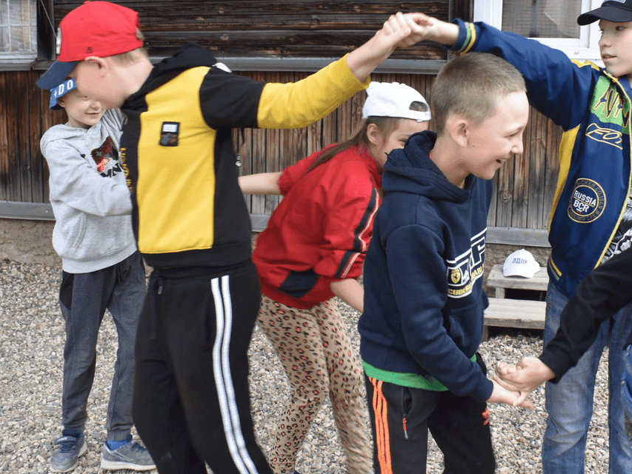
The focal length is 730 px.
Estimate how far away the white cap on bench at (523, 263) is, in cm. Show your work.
Endpoints: (502, 267), (540, 267)
Real span ≈ 25.5 cm
Apparent span = 540 − 502 = 38 px
Distance = focal length × real span / apparent span = 730 × 25.5 / 38 = 489.9 cm
